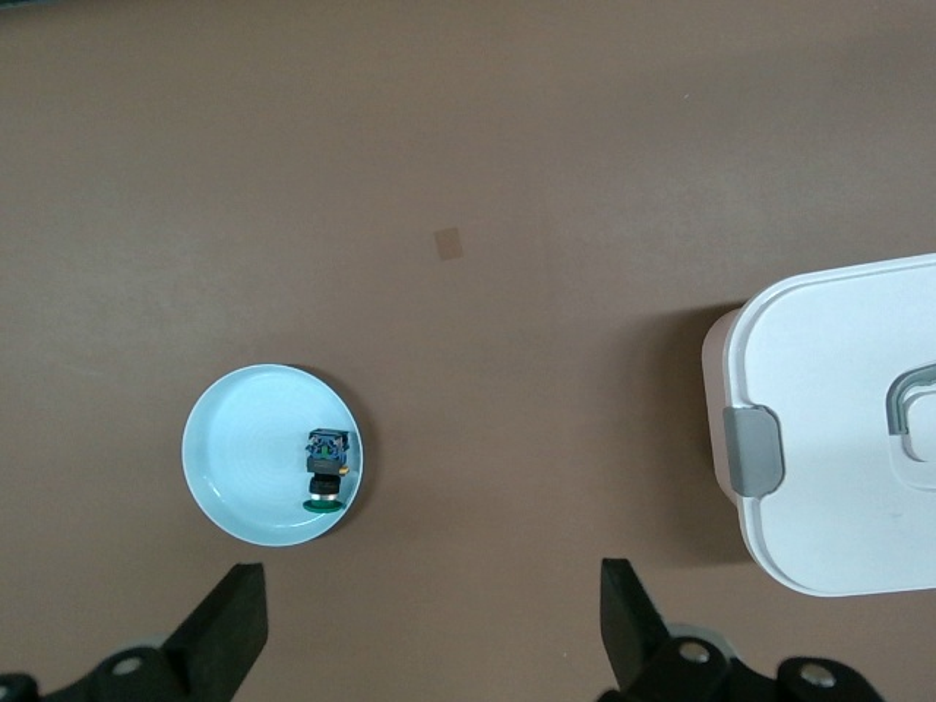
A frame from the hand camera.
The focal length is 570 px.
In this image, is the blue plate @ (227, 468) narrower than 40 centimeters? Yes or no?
yes
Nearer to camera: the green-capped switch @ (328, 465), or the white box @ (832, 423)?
white box
